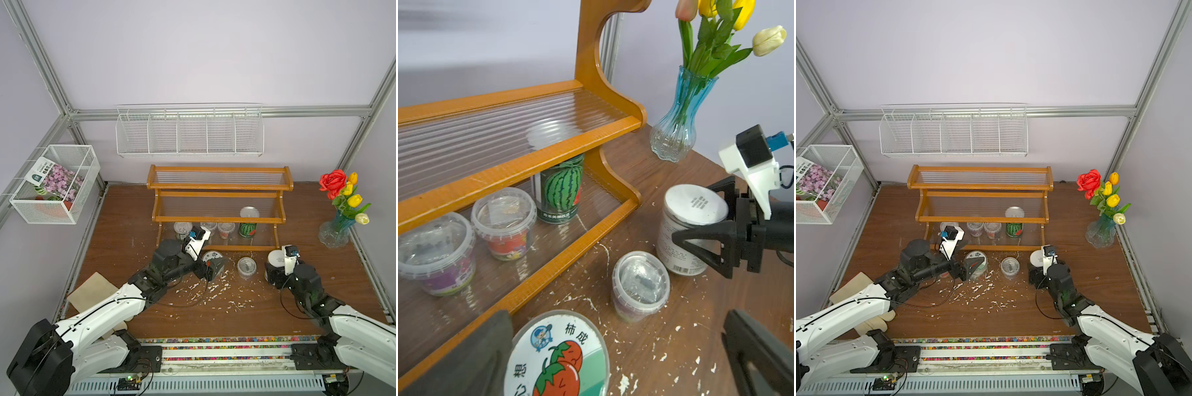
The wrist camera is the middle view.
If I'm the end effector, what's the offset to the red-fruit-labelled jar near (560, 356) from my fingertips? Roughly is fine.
Roughly 4 centimeters to the left, 10 centimeters down and 4 centimeters forward.

